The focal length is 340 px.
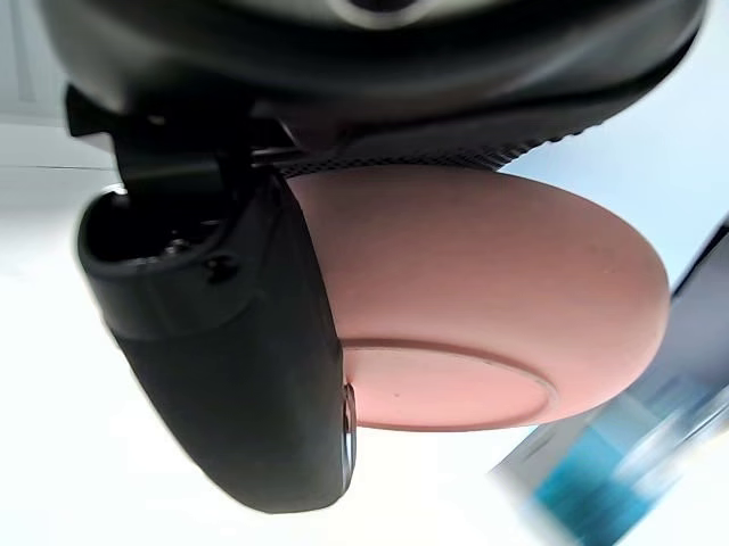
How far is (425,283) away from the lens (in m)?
0.077

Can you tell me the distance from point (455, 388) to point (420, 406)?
0.078 ft

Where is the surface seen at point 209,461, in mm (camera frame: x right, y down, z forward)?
(-34, 38, 73)

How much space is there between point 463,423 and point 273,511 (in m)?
0.079

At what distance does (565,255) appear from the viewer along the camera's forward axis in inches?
3.08

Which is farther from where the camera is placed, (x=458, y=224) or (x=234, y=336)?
(x=458, y=224)

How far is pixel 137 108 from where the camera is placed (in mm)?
45

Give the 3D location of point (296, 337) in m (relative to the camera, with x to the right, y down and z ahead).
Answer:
(-0.013, 0.010, 0.060)

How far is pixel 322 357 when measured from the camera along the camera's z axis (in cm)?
6.8

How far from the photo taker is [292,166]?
63mm

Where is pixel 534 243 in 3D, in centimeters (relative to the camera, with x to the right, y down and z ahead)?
(3.7, -0.8, 7.7)

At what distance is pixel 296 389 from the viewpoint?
64 mm

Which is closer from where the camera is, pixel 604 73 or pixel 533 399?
pixel 604 73

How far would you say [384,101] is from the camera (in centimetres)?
4.3

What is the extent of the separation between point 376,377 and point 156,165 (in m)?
0.083

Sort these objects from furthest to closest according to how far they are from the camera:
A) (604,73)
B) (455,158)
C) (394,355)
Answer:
1. (394,355)
2. (455,158)
3. (604,73)

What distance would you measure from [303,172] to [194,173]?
2.7cm

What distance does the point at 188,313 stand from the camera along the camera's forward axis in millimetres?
49

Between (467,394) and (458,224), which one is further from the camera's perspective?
(467,394)

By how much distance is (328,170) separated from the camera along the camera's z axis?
0.230 ft

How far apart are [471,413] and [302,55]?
0.127 m

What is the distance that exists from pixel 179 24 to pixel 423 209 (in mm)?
51

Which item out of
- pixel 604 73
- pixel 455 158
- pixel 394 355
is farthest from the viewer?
pixel 394 355
